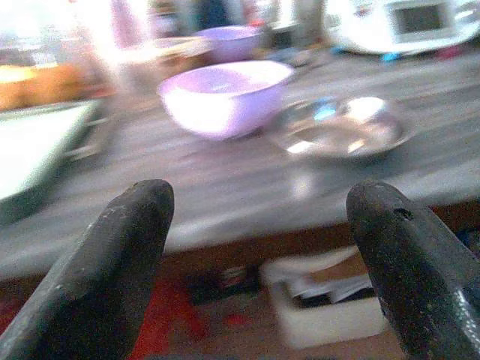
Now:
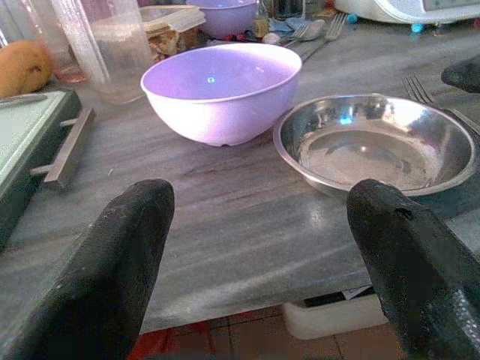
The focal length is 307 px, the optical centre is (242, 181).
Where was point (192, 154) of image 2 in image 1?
[198, 142]
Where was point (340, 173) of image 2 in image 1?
[313, 152]
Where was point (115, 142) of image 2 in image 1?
[135, 136]
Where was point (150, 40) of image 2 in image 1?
[165, 62]
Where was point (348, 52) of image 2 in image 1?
[330, 74]
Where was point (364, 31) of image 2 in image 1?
[345, 60]
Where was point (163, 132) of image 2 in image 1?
[175, 129]
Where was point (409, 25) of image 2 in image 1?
[382, 55]
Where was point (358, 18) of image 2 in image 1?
[340, 50]
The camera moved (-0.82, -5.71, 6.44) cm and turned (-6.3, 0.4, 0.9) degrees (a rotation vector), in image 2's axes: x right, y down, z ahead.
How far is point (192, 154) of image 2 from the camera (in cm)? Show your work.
Match in image 1: (198, 142)
Lens distortion: small
Without the rotation = (198, 142) rotated by (6.3, -0.4, -0.9) degrees = (194, 108)
Parallax in y = 108 - 154 = -46 px
Pixels from centre = 108 - 181 = -73 px
Depth = (focal length · move down - pixels from centre · move ahead) / parallax = (307 · (-5.71) - (-73) · 6.44) / (-46) = (-1752.97 - (-470.12)) / (-46) = -1282.85 / (-46) = 27.9 cm
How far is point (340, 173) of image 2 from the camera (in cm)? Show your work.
Match in image 1: (313, 152)
Lens distortion: small
Without the rotation = (313, 152) rotated by (6.3, -0.4, -0.9) degrees = (311, 116)
Parallax in y = 116 - 173 = -57 px
Pixels from centre = 116 - 181 = -65 px
Depth = (focal length · move down - pixels from centre · move ahead) / parallax = (307 · (-5.71) - (-65) · 6.44) / (-57) = (-1752.97 - (-418.6)) / (-57) = -1334.37 / (-57) = 23.4 cm
